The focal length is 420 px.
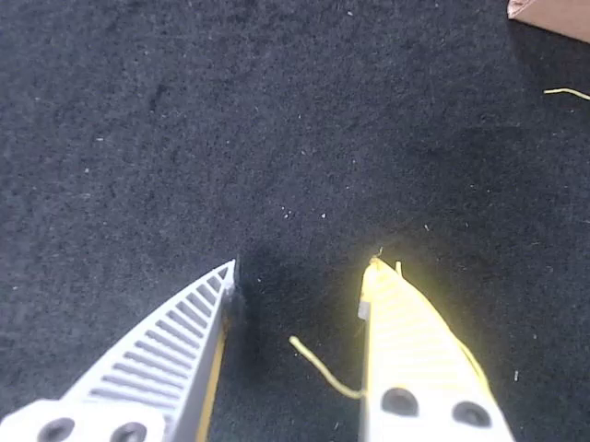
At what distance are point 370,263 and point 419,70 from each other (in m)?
0.07

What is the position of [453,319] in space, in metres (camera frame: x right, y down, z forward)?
(0.056, 0.034, 0.140)

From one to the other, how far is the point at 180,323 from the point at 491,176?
0.11m

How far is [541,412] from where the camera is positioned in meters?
0.14

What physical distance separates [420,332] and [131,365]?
0.06 m

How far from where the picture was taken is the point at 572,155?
14.7 centimetres

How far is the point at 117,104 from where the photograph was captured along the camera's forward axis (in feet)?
0.44

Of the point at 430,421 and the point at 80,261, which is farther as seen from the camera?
the point at 80,261

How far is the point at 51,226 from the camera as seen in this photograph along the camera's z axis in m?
0.13

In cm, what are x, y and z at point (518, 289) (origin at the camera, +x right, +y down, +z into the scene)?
(7.9, 2.4, 14.2)

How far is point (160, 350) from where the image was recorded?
85 millimetres

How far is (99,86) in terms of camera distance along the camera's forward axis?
135mm

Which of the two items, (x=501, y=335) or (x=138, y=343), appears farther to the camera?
(x=501, y=335)

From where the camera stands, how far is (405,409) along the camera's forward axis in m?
0.08

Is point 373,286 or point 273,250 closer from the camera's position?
point 373,286

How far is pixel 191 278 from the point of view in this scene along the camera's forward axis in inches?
5.21

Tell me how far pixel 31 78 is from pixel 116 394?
108 mm
